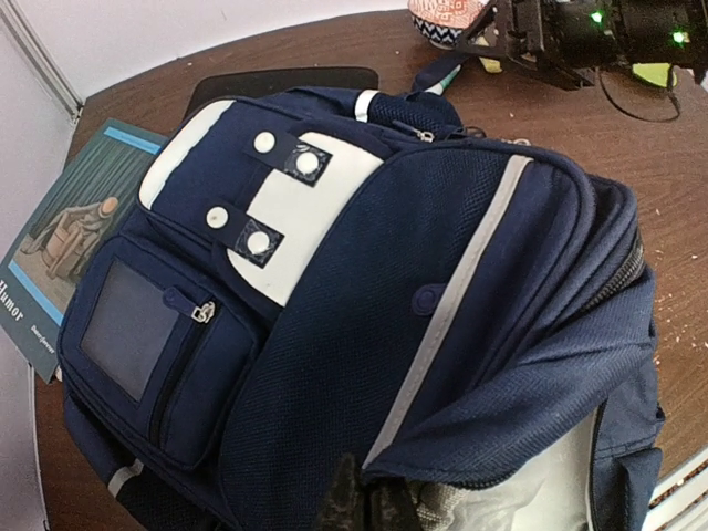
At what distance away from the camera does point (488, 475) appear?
7.7 centimetres

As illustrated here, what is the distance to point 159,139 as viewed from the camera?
340mm

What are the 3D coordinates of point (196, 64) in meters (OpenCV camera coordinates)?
(-0.250, -0.318, 0.458)

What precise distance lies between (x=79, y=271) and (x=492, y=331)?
354 mm

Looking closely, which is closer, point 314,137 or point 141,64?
point 314,137

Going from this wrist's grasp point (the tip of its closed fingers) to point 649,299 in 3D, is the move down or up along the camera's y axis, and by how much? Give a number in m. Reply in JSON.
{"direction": "up", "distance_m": 0.045}

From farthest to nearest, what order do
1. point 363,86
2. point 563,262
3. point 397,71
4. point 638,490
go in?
point 397,71
point 363,86
point 638,490
point 563,262

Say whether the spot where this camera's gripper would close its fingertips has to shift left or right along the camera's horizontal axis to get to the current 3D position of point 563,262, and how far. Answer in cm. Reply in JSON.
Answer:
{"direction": "right", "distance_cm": 7.5}

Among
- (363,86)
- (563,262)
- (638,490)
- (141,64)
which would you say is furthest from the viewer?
(141,64)

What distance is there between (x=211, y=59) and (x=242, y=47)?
0.050 metres

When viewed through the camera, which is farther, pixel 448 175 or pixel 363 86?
pixel 363 86

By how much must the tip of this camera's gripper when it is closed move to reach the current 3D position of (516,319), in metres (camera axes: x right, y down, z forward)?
(0.055, -0.038, 0.035)

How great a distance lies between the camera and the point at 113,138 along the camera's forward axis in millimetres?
348

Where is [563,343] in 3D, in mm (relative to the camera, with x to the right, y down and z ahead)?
(62, 20, 102)

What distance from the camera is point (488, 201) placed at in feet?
0.543

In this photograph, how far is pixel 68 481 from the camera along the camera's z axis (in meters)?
0.239

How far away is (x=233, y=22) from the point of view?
1.555 feet

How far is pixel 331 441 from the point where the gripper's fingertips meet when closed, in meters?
0.082

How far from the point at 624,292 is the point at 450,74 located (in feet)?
1.143

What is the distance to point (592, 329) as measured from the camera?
105 mm

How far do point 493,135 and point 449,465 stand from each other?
37.7 cm

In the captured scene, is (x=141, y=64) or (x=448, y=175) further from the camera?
(x=141, y=64)

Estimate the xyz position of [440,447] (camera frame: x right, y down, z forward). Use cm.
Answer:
(1.8, 4.1, 8.1)

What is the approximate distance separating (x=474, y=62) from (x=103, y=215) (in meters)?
0.483

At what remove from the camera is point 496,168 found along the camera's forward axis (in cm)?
17.0

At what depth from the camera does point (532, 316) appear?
0.410ft

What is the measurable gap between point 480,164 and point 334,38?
1.374 ft
